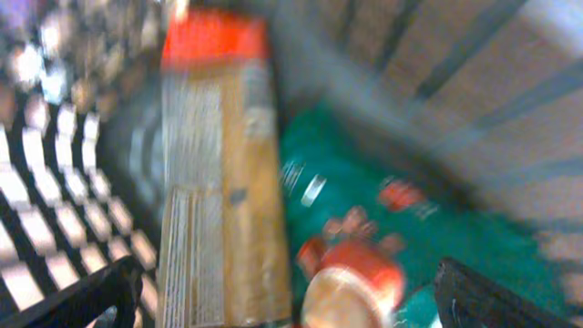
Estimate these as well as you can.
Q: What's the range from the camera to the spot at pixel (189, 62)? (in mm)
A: Its depth is about 231 millimetres.
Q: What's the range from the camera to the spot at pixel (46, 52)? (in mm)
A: Its depth is about 281 millimetres.
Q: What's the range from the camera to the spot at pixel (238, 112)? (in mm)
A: Its depth is about 210 millimetres.
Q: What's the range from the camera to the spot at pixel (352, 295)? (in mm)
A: Its depth is about 166 millimetres.
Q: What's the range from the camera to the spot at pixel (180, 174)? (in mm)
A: Its depth is about 197 millimetres.
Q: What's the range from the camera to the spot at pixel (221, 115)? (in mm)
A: Its depth is about 209 millimetres.
